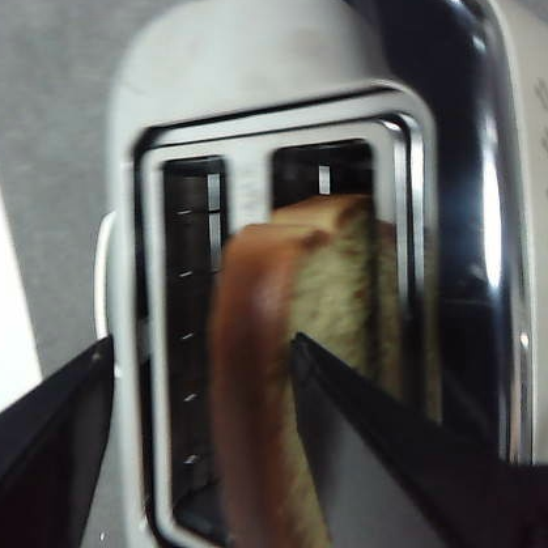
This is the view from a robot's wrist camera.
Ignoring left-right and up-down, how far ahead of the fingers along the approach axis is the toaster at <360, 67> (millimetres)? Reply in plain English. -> Along where the gripper points, the separation between its tips and the toaster at <360, 67> is 64 mm.
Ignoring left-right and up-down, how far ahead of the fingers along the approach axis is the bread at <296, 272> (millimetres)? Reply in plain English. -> Along where the gripper points, the separation between its tips and the bread at <296, 272> is 24 mm.
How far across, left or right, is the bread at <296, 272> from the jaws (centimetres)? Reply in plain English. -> The left/right gap between the gripper fingers and the bread at <296, 272> measures 2.1 cm right.
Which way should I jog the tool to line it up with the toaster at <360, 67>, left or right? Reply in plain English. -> To grasp the toaster at <360, 67>, the jaws have to slide right.
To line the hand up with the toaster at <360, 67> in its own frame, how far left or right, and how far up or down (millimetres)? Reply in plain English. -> To line the gripper up with the toaster at <360, 67> in its own frame, it should move 42 mm right and 57 mm up.
